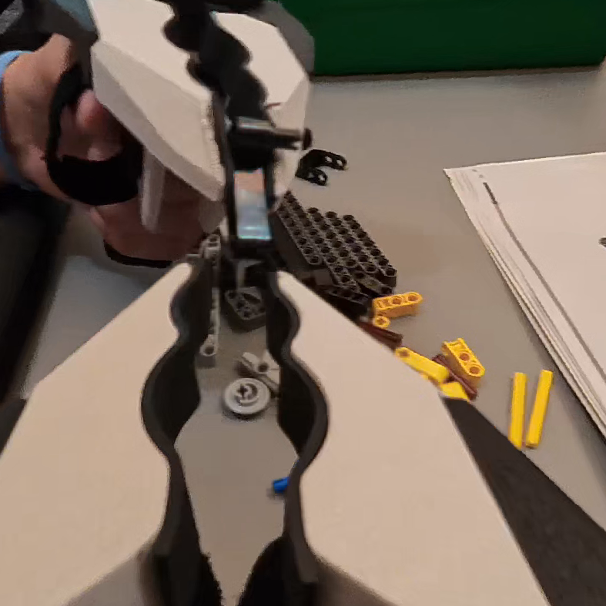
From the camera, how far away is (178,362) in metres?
0.101

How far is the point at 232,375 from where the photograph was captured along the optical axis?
0.270m

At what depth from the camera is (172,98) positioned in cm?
15.3

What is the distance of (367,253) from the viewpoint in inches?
12.57
